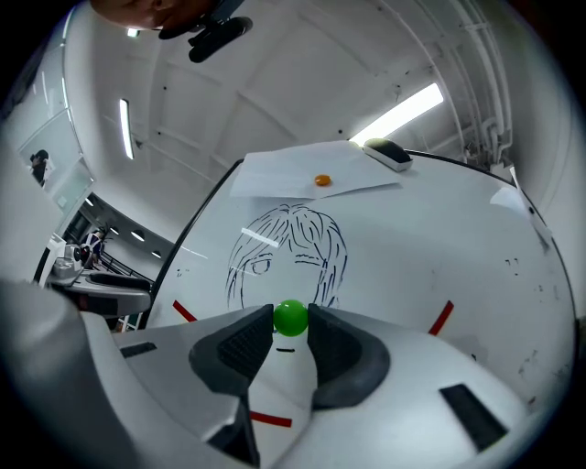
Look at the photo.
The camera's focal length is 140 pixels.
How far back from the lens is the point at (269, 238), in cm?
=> It's roughly 19.2 centimeters from the lens.
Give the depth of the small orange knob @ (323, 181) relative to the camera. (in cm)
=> The depth is 23.6 centimeters.
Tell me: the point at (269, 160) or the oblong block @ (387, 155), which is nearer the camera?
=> The oblong block @ (387, 155).
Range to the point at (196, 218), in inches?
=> I'd say 10.4 inches.
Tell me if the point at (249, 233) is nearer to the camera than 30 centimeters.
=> yes
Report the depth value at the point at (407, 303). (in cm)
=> That's 10.9 centimeters.
